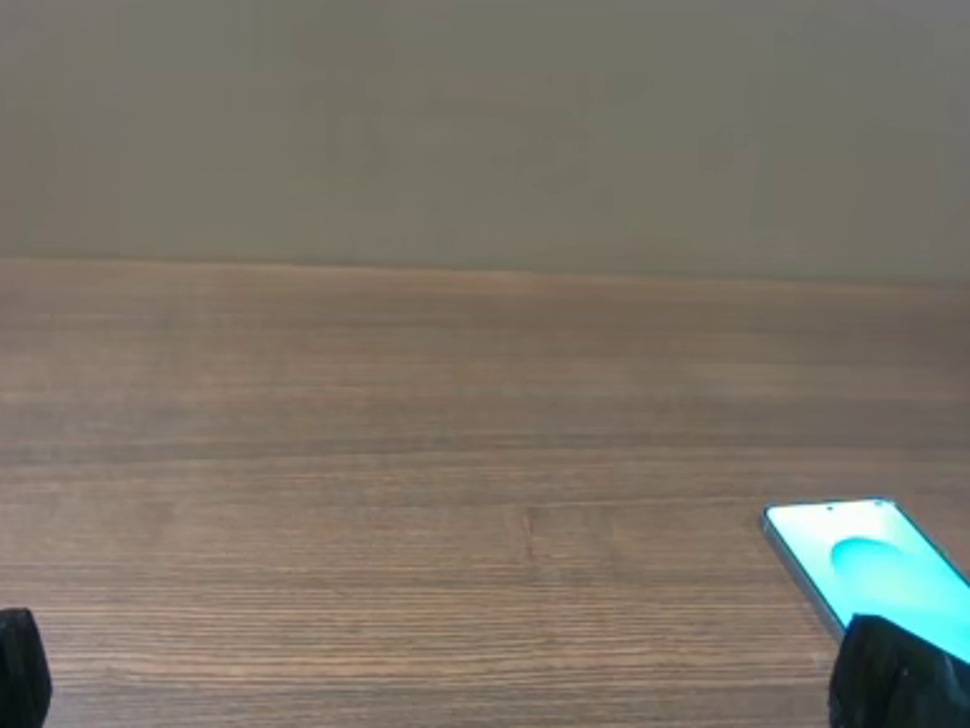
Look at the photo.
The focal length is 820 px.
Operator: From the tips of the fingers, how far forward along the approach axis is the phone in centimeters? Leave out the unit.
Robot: 21.3
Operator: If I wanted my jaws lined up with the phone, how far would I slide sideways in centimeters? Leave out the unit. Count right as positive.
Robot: +18.0
